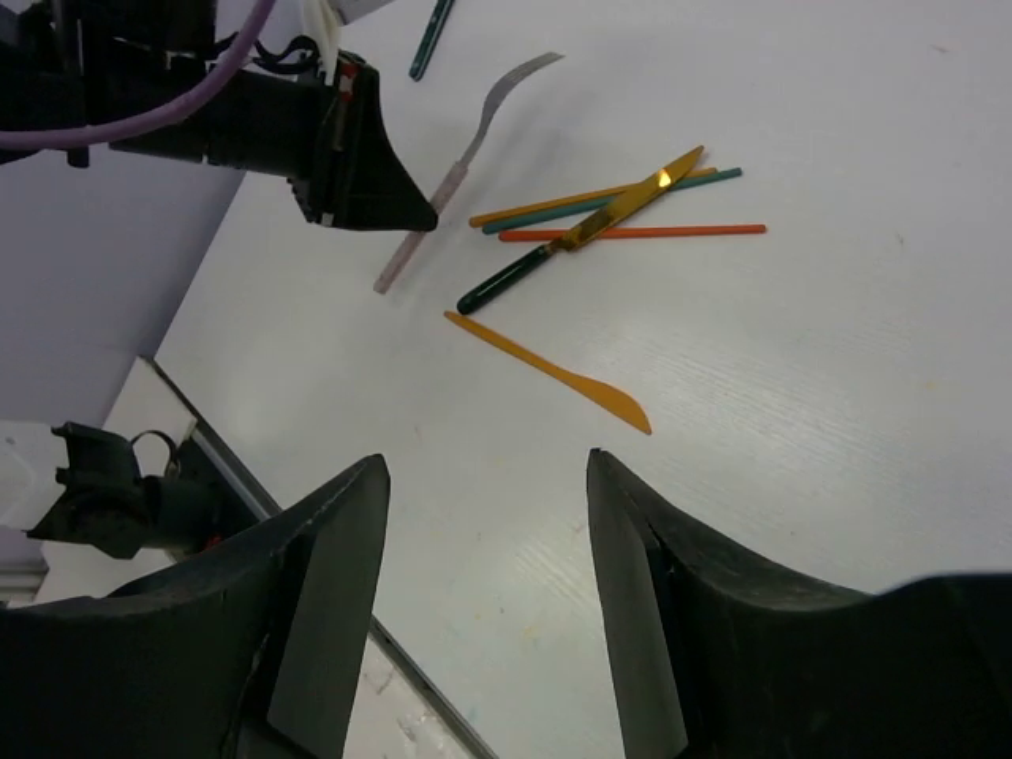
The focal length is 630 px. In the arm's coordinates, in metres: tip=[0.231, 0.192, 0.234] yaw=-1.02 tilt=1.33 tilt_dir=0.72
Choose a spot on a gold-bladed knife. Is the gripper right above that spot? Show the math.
Gold-bladed knife: at (655, 185)
Where the gripper would land: (739, 557)
Gap right in the image ≈ -0.012 m
Gap up in the image ≈ 0.222 m
Image right, in the arm's axes = (cos(yaw), sin(yaw)) = (cos(-1.02), sin(-1.02)) = (0.523, -0.852)
Image up, in the arm's axes = (-sin(yaw), cos(yaw)) = (0.852, 0.523)
Move = gap right × image right + gap up × image up = -0.012 × (0.523, -0.852) + 0.222 × (0.852, 0.523) = (0.183, 0.126) m
Target = tip + move = (0.231, 0.192) + (0.183, 0.126) = (0.414, 0.318) m
Length of the move = √(0.183² + 0.126²) = 0.222 m
Lined up (within 0.02 m)? 0.222 ≥ 0.02, so no
